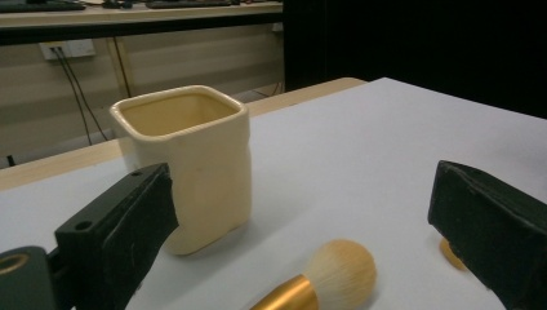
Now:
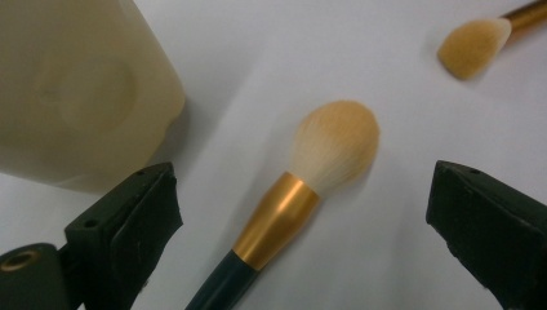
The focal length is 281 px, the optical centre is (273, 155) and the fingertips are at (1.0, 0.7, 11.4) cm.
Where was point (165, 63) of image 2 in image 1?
[249, 187]
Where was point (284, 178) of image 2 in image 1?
[297, 277]
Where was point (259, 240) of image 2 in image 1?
out of view
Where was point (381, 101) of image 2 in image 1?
[387, 252]
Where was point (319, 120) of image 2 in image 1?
[330, 242]
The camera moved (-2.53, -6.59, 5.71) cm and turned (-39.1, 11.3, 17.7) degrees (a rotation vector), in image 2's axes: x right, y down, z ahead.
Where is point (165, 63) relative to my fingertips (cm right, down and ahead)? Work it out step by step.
Match in image 1: (249, 187)
Lens distortion: small
Corrected for the turn = (249, 187) rotated by (39.1, -11.3, -17.7) degrees = (160, -6)
Shift in y = -6 − 63 = -69 px
Pixels from centre = -6 − 155 = -161 px
Depth = (focal length × move down − pixels from centre × move ahead) / shift = (281 × (-6.59) − (-161) × 5.71) / (-69) = (-1851.79 − (-919.31)) / (-69) = -932.48 / (-69) = 13.5 cm
Right of the camera = (x − centre x) × depth / focal length = (165 − 273) × 13.5 / 281 = -5.2 cm
Down from the camera = (y − centre y) × depth / focal length = (63 − 155) × 13.5 / 281 = -4.4 cm
Offset = (right, down, depth) − fingertips = (-5.2, -4.4, 13.5) − (1.0, 0.7, 11.4) = (-6.2, -5.1, 2.1) cm
Is that point where the fingertips would close? no
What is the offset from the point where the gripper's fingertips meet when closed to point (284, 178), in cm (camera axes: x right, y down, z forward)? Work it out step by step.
Match in image 1: (297, 277)
Lens distortion: small
Corrected for the turn = (297, 277) rotated by (39.1, -11.3, -17.7) degrees = (245, 75)
Shift in y = 75 − 178 = -103 px
Pixels from centre = 75 − 155 = -80 px
Depth = (focal length × move down − pixels from centre × move ahead) / shift = (281 × (-6.59) − (-80) × 5.71) / (-103) = (-1851.79 − (-456.8)) / (-103) = -1394.99 / (-103) = 13.5 cm
Right of the camera = (x − centre x) × depth / focal length = (284 − 273) × 13.5 / 281 = 0.5 cm
Down from the camera = (y − centre y) × depth / focal length = (178 − 155) × 13.5 / 281 = 1.1 cm
Offset = (right, down, depth) − fingertips = (0.5, 1.1, 13.5) − (1.0, 0.7, 11.4) = (-0.5, 0.4, 2.1) cm
Is that point where the fingertips would close? no
